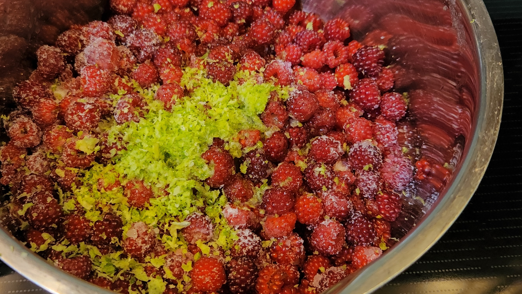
Depth estimate for the surface at column 485, row 99, please.
A. 23.6 cm
B. 13.4 cm
C. 41.5 cm
-> A
Could you tell me how far apart the surface at column 46, row 243 and the pile of berries seen at column 263, row 187 really are?
A. 9.2 cm
B. 23.5 cm
C. 14.7 cm
-> A
Let me know the depth of the pile of berries.
A. 13.7 cm
B. 28.2 cm
-> B
Please report the distance between the lens and the surface at column 46, row 243.
A. 110.5 cm
B. 12.6 cm
C. 53.5 cm
D. 26.0 cm
-> D
